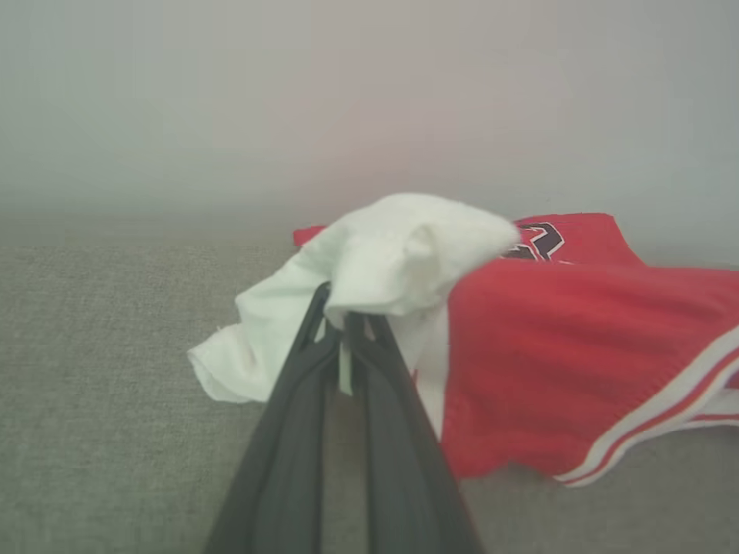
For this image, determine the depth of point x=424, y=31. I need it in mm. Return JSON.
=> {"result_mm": 316}
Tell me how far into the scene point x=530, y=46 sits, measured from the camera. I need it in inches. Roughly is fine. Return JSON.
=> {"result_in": 13}
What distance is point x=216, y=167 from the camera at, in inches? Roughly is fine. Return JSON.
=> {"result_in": 15}
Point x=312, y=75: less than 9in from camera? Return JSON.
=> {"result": false}
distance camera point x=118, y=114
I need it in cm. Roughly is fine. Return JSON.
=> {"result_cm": 34}
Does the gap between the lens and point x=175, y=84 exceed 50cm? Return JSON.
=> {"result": false}
